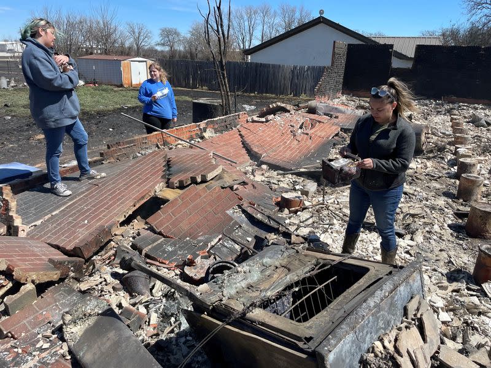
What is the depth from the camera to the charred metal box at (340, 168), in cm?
292.8
